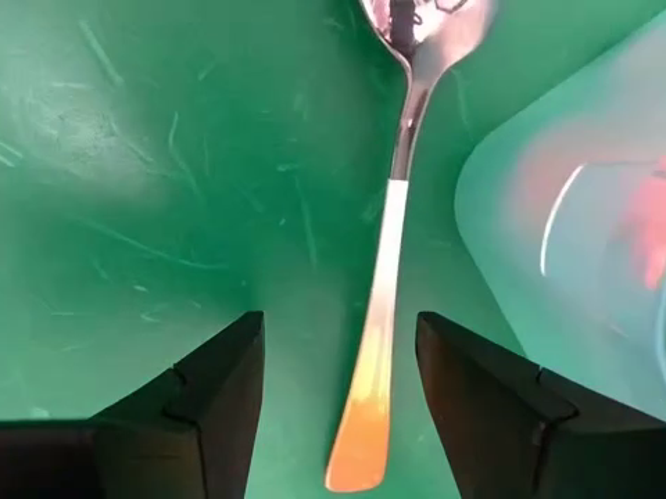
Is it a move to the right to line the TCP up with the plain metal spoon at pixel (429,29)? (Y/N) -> Y
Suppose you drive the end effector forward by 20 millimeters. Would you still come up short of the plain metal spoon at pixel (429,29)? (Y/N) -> N
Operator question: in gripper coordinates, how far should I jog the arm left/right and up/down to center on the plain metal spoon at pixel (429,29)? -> 17 millimeters to the right, 68 millimeters up
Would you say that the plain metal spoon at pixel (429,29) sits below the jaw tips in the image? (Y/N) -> N
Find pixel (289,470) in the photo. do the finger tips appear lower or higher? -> higher
